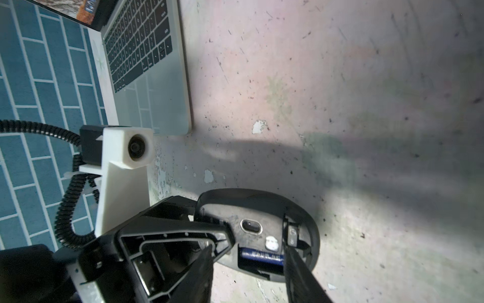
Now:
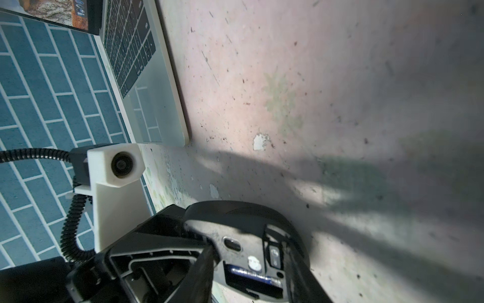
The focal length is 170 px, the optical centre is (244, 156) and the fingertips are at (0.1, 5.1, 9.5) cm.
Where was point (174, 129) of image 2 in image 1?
[177, 120]
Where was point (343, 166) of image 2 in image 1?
[316, 138]
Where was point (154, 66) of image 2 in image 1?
[167, 64]
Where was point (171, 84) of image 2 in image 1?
[182, 80]
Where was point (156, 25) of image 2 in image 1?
[177, 32]
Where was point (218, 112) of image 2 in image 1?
[224, 105]
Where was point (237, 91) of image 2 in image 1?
[243, 88]
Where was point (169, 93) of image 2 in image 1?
[179, 87]
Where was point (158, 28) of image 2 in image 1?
[178, 34]
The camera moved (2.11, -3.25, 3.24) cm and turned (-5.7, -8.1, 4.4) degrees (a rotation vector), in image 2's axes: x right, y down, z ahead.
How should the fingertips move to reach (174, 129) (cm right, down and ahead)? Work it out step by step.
In image 1: (177, 120)
Lens distortion: small
With the camera's turn undone = (177, 120) rotated by (5.7, 8.1, -4.4) degrees = (199, 108)
Disparity in x = 199 - 174 = 25 px
Pixels from centre = 199 - 244 = -45 px
Depth = (focal length * move right - pixels from centre * move ahead) / disparity = (170 * 2.11 - (-45) * 3.24) / 25 = (358.7 - (-145.8)) / 25 = 504.5 / 25 = 20.2 cm
Right of the camera: about -8.3 cm
Down from the camera: about -3.0 cm
Offset = (right, down, depth) - fingertips = (-8.3, -3.0, 20.2) - (0.1, 5.1, 9.5) = (-8.4, -8.1, 10.7) cm
If I closed now, would that point be between the fingertips? no
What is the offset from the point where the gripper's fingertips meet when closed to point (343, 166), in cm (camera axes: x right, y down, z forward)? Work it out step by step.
In image 1: (316, 138)
Lens distortion: small
With the camera's turn undone = (316, 138) rotated by (5.7, 8.1, -4.4) degrees = (346, 112)
Disparity in y = 112 - 166 = -54 px
Pixels from centre = 112 - 156 = -44 px
Depth = (focal length * move down - pixels from centre * move ahead) / disparity = (170 * (-3.25) - (-44) * 3.24) / (-54) = (-552.5 - (-142.56)) / (-54) = -409.94 / (-54) = 7.6 cm
Right of the camera = (x - centre x) * depth / focal length = (343 - 244) * 7.6 / 170 = 4.4 cm
Down from the camera = (y - centre y) * depth / focal length = (166 - 156) * 7.6 / 170 = 0.4 cm
Offset = (right, down, depth) - fingertips = (4.4, 0.4, 7.6) - (0.1, 5.1, 9.5) = (4.3, -4.7, -1.9) cm
If I closed now, would that point be between the fingertips? no
